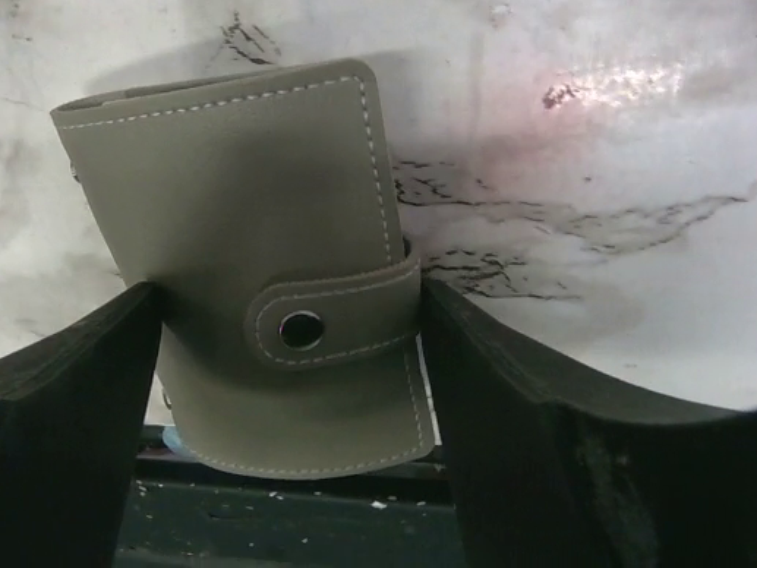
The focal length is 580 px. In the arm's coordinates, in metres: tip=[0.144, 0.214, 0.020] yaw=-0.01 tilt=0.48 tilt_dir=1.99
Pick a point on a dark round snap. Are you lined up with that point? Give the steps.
Dark round snap: at (302, 327)
Going straight down, the gripper lands at: (290, 295)
Offset right in the image ≈ 0.008 m
Offset up in the image ≈ 0.006 m (as if seen from straight overhead; perspective puts the point's pixel below the landing spot)
Image right, in the arm's axes = (cos(yaw), sin(yaw)) = (cos(-0.01), sin(-0.01)) = (1.000, -0.010)
Image up, in the arm's axes = (-sin(yaw), cos(yaw)) = (0.010, 1.000)
Move = offset right * image right + offset up * image up = 0.008 * (1.000, -0.010) + 0.006 * (0.010, 1.000) = (0.008, 0.006) m
Target = tip + move = (0.144, 0.214) + (0.008, 0.006) = (0.152, 0.220) m
Length of the move = sqrt(0.008^2 + 0.006^2) = 0.010 m
Lined up (within 0.02 m)? 0.010 < 0.02, so yes
